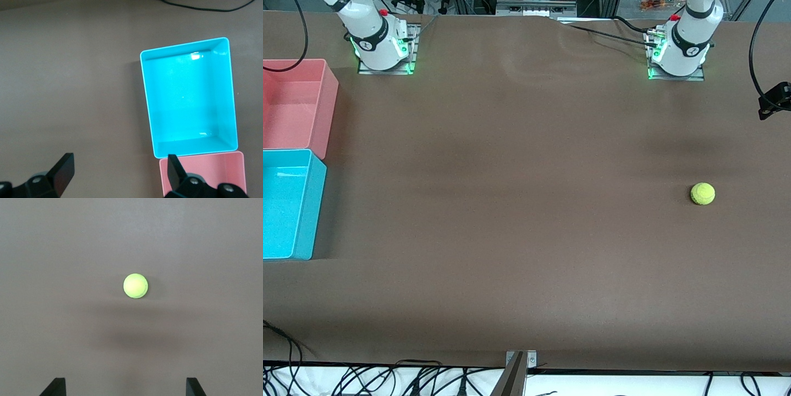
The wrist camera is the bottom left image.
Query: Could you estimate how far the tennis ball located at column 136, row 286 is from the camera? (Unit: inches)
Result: 20.7 inches
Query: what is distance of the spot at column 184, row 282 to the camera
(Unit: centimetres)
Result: 56.4 centimetres
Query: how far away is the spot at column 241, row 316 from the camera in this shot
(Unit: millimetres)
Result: 565 millimetres
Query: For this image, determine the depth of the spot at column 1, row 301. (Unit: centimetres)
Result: 63.0 centimetres
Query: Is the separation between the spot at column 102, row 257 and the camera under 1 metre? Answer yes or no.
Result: yes
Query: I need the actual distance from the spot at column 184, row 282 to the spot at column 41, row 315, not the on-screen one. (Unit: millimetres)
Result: 435 millimetres
